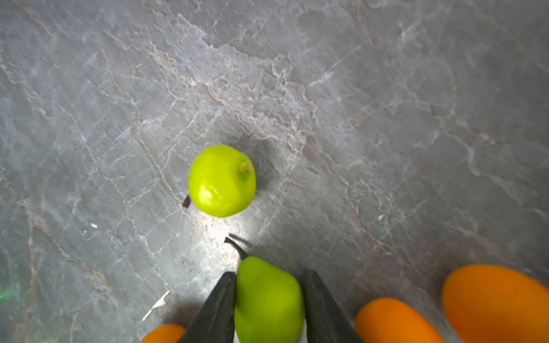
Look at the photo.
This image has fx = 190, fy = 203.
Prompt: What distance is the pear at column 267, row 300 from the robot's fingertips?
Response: Roughly 2.0 cm.

